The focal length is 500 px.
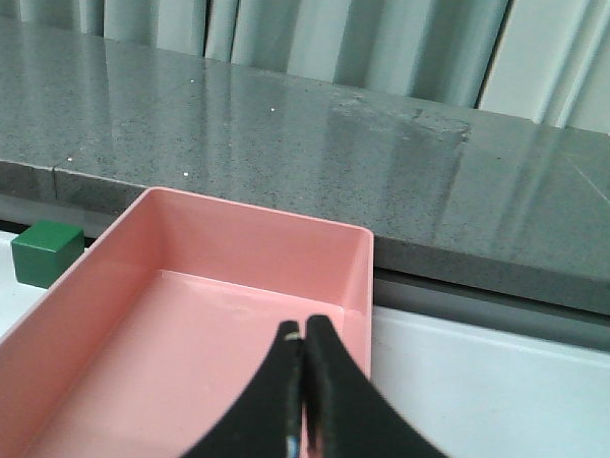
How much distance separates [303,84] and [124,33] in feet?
1.421

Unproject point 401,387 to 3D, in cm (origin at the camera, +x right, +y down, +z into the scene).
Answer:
(9.1, 15.0, 48.2)

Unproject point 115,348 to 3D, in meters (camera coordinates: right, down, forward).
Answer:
(-0.170, 0.107, 0.453)

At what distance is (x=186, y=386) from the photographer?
432 mm

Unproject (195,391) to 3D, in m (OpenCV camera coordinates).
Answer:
(-0.093, 0.137, 0.429)

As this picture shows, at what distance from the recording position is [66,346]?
1.290ft

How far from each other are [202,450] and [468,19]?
1.116 meters

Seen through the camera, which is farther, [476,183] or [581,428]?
[476,183]

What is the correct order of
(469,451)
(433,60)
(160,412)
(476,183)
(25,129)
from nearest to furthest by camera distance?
(160,412) → (469,451) → (25,129) → (476,183) → (433,60)

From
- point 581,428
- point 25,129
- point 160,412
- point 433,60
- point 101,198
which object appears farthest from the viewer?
point 433,60

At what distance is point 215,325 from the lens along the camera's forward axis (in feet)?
1.650

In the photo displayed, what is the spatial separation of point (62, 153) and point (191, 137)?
16.9 cm

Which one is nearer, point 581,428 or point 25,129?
point 581,428

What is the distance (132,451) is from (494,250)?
400 mm

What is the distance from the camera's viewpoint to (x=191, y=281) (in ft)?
1.823

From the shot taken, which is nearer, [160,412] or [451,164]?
[160,412]

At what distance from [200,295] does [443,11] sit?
2.653ft

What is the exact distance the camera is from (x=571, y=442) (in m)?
0.461

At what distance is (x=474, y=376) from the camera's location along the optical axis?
0.513 metres

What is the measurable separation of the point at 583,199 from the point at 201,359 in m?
0.589

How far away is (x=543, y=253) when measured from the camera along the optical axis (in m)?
0.563

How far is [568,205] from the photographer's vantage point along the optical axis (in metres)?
0.707

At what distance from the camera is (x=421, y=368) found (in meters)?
0.507
